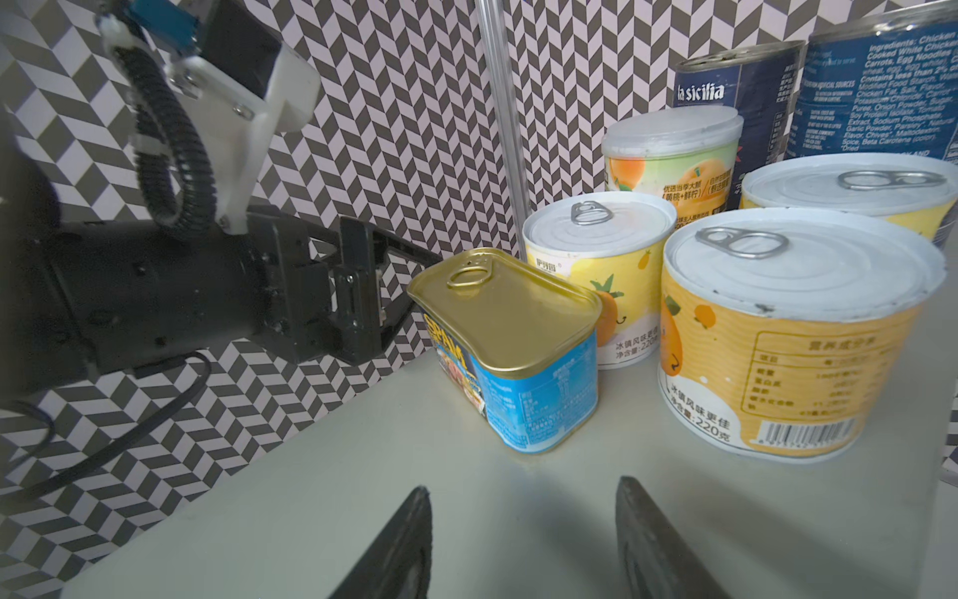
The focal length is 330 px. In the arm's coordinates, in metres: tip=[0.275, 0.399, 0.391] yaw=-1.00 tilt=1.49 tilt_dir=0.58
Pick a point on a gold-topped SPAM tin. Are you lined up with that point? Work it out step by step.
Gold-topped SPAM tin: at (513, 337)
Where the gripper would land if lowered straight down: (534, 569)
Gap right in the picture ≈ 0.004 m
Gap up in the picture ≈ 0.053 m
Picture right, in the arm's axes = (cos(yaw), sin(yaw)) = (cos(-1.00), sin(-1.00)) = (0.540, -0.841)
Picture up, in the arm's axes = (-sin(yaw), cos(yaw)) = (0.841, 0.540)
Move = gap right · picture right + gap up · picture up = 0.004 · (0.540, -0.841) + 0.053 · (0.841, 0.540) = (0.047, 0.025) m
New position = tip + move = (0.275, 0.399) + (0.047, 0.025) = (0.322, 0.424) m
Distance to move = √(0.047² + 0.025²) = 0.053 m
Lined up (within 0.02 m)? 0.053 ≥ 0.02, so no
